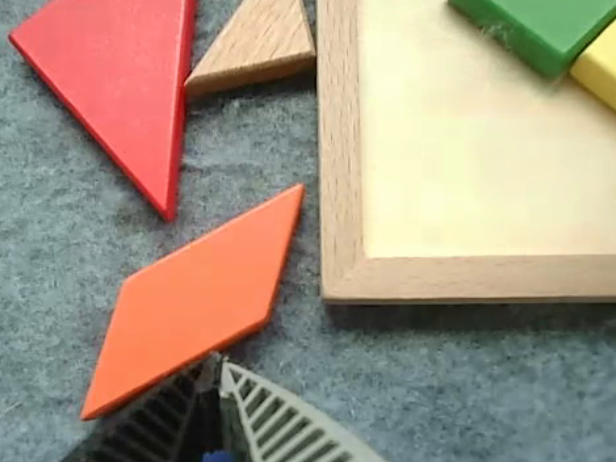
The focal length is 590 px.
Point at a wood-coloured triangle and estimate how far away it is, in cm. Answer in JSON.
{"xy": [260, 38], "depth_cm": 15.1}
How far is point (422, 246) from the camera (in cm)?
14.1
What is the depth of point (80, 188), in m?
0.156
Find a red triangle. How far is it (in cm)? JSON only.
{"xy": [116, 63], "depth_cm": 15.3}
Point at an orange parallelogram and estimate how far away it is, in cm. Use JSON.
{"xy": [202, 301], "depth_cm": 13.8}
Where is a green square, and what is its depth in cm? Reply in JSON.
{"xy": [549, 11], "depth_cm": 14.2}
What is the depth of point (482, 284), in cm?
13.3
